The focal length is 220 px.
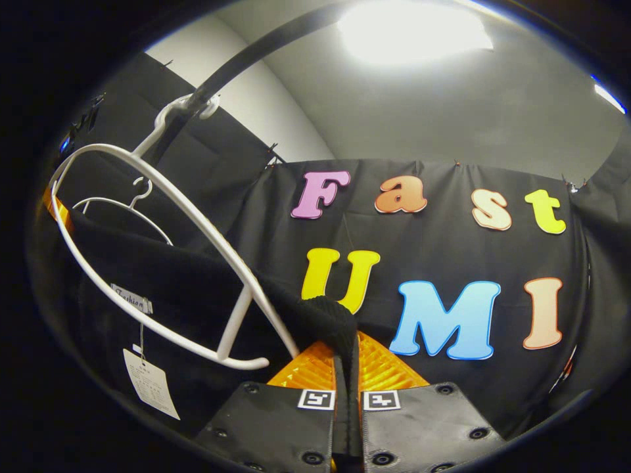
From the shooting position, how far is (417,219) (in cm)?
75.4

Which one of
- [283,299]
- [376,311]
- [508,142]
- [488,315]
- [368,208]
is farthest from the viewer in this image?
[508,142]

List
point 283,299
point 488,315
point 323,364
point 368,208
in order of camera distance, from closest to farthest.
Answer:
point 323,364, point 283,299, point 488,315, point 368,208

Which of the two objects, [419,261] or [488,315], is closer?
[488,315]

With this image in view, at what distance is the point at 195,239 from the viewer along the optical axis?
103.0cm

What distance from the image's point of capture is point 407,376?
7.0 cm

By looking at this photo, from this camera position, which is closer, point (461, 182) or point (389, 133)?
point (461, 182)

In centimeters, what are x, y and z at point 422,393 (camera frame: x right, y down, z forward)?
(3.7, 6.8, 5.0)

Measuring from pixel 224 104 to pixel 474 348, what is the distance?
244.2 centimetres

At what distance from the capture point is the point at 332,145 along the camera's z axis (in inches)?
102.78

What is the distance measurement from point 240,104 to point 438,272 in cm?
221.3

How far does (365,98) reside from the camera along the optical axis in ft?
5.437

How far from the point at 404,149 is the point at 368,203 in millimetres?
1756

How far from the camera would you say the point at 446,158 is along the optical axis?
6.378ft

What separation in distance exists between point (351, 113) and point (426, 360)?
2.443m

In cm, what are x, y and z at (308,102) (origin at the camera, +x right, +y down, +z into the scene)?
(-15.7, -174.1, 198.2)

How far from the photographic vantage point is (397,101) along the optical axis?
1.547 metres

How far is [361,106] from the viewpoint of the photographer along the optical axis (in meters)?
1.782

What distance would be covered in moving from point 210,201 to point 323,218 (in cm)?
68.3

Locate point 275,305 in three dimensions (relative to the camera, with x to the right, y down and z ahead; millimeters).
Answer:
(-28, 51, 130)

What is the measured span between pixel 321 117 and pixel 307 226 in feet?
6.452

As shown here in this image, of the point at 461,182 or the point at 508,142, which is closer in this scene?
the point at 461,182

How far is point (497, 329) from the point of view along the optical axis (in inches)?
15.30
